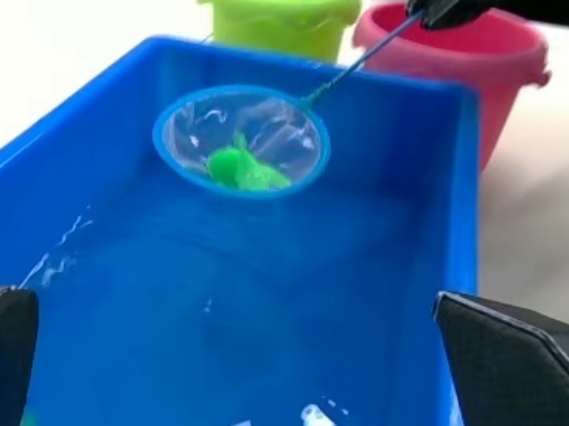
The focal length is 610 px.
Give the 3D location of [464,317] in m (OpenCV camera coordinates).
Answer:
(0.026, 0.016, 0.093)

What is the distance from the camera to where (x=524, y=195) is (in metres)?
0.441

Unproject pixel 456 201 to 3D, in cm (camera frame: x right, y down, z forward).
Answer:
(6.7, -0.4, 25.2)

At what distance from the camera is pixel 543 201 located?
0.436 meters

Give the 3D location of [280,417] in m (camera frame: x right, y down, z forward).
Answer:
(-0.002, 0.079, 0.230)

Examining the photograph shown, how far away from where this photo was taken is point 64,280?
0.286 metres

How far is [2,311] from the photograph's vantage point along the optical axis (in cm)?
7.6

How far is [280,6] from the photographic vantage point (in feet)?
1.372

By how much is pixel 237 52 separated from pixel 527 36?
0.194 m

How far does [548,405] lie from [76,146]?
26.3cm

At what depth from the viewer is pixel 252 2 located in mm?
424

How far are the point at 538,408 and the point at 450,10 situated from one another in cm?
27.2

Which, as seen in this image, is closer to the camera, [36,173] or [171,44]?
[36,173]

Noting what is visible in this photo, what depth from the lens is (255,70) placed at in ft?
1.189

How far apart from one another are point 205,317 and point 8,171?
0.107 m

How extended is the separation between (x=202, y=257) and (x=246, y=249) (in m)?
0.024

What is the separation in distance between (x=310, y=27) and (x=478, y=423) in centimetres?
37.4

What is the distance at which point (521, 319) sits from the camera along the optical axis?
79 millimetres

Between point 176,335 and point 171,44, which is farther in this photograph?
point 171,44

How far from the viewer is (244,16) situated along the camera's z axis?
432 millimetres
